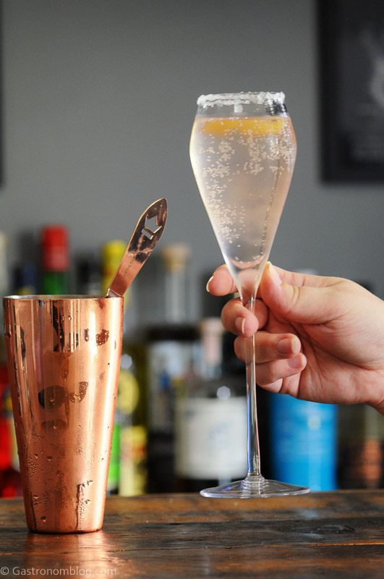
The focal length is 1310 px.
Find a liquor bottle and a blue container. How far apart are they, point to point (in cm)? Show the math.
Liquor bottle: at (128, 398), depth: about 137.0 cm
Blue container: at (303, 442), depth: about 133.0 cm
Difference in the image plane: about 18.4 cm
Depth difference = 137.0 - 133.0 = 4.0 cm
Total distance = sqrt(difference in the image plane^2 + depth difference^2) = sqrt(18.4^2 + 4.0^2) = 18.8 cm
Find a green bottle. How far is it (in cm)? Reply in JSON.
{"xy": [55, 260], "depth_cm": 135.7}
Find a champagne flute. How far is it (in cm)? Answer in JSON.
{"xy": [244, 217], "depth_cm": 79.4}
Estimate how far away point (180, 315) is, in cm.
140.9
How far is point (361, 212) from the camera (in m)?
1.497
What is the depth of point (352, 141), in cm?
146.6
